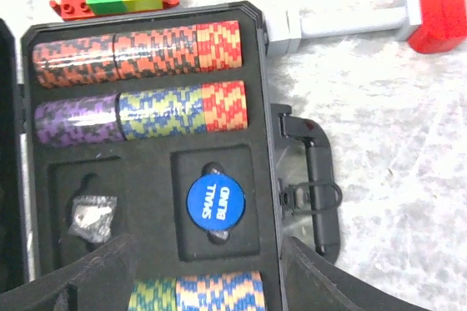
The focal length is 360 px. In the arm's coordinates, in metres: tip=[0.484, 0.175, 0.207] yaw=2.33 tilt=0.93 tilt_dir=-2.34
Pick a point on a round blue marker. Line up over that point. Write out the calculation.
Round blue marker: at (215, 195)
Where the gripper would land: (228, 231)
Offset right in the picture: about -0.011 m
Offset up in the picture: about 0.031 m
Picture right, in the arm's axes = (cos(yaw), sin(yaw)) = (cos(2.33), sin(2.33)) = (-0.688, 0.725)
Picture up, in the arm's axes = (-sin(yaw), cos(yaw)) = (-0.725, -0.688)
Move = offset right * picture right + offset up * picture up = -0.011 * (-0.688, 0.725) + 0.031 * (-0.725, -0.688) = (-0.015, -0.029) m
Goal = tip + move = (0.484, 0.175) + (-0.015, -0.029) = (0.469, 0.146) m
Distance to move = sqrt((-0.015)^2 + (-0.029)^2) = 0.033 m
Lined up before moving (within 0.02 m)? 0.033 >= 0.02, so no
